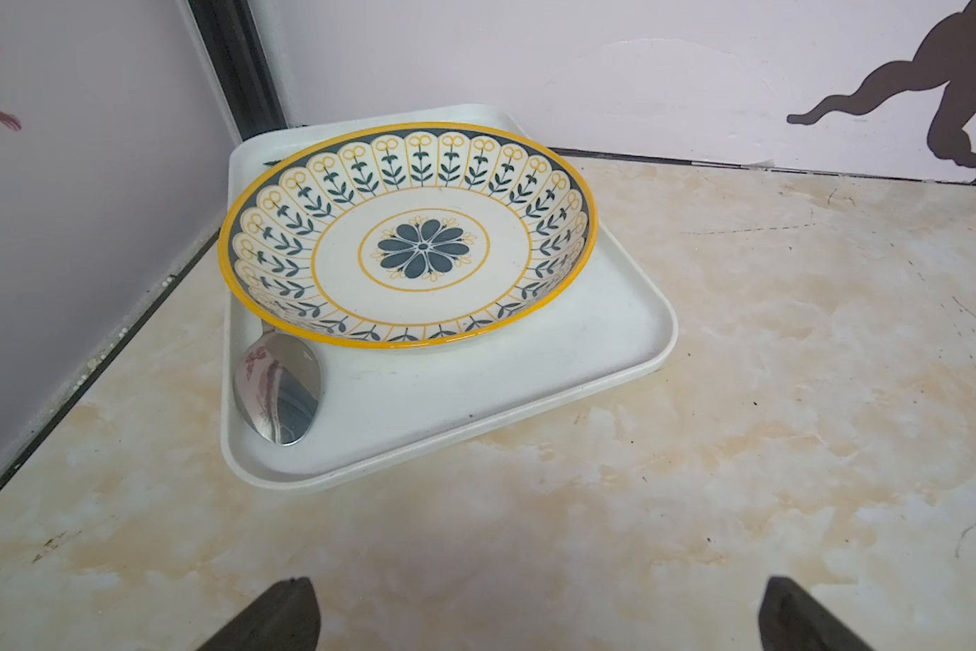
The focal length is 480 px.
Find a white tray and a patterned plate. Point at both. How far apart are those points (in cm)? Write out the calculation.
White tray: at (505, 372), depth ≈ 23.4 cm
Patterned plate: at (409, 239), depth ≈ 28.9 cm
Offset across the image ≈ 9.4 cm
Depth offset = 28.9 - 23.4 = 5.5 cm
Distance = √(offset across the image² + depth offset²) = √(9.4² + 5.5²) = 10.9 cm
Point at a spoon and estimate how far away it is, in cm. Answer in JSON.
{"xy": [279, 390], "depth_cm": 21.8}
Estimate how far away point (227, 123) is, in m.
0.395
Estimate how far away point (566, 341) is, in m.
0.248
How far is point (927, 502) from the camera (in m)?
0.198
